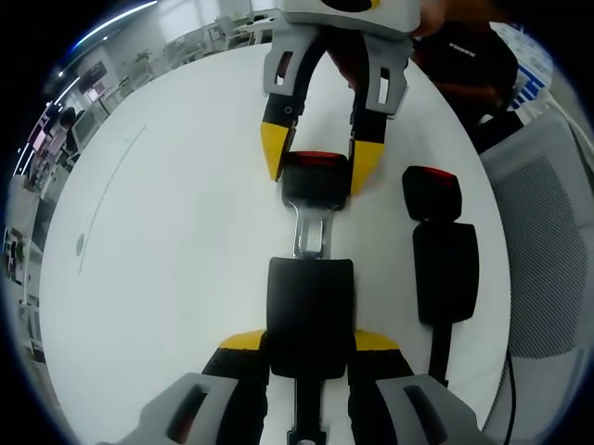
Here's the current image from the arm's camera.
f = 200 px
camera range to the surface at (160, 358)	108 mm.
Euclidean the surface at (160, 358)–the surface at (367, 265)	186 mm.
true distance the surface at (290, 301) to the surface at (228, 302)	56 mm.
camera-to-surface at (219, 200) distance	154 mm.
